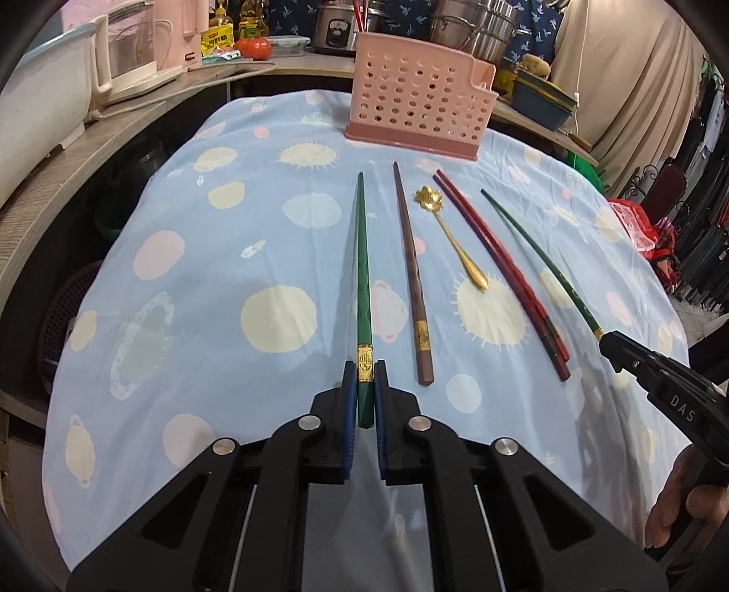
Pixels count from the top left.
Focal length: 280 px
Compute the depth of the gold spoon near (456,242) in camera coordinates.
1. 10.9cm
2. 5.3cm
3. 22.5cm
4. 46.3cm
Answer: 3.
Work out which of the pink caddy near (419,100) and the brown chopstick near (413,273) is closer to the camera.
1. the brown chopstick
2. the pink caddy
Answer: 1.
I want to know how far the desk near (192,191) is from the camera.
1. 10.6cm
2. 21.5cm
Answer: 2.
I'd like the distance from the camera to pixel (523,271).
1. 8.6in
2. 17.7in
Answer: 1.
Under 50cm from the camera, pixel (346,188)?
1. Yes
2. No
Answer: 1.
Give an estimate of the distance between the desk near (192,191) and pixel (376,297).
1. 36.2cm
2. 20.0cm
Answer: 2.
